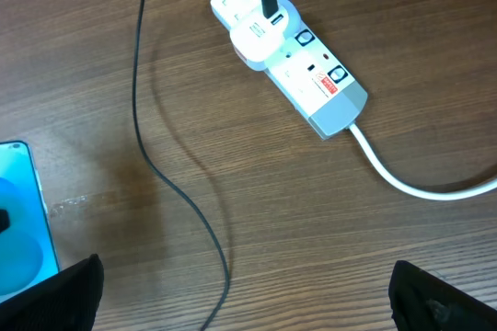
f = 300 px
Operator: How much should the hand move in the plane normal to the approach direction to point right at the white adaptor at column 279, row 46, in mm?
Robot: Shift 31 millimetres to the right and 55 millimetres up.
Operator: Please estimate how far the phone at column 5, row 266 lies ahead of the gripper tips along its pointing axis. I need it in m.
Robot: Estimated 0.108 metres.
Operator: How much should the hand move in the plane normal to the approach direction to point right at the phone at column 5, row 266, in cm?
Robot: In the gripper's frame, pointing the fingers straight at the phone at column 5, row 266 calls for a shift of 19.4 centimetres to the left and 10.1 centimetres down.
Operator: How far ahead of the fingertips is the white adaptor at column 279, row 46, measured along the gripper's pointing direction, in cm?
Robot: Something like 24.9 centimetres.
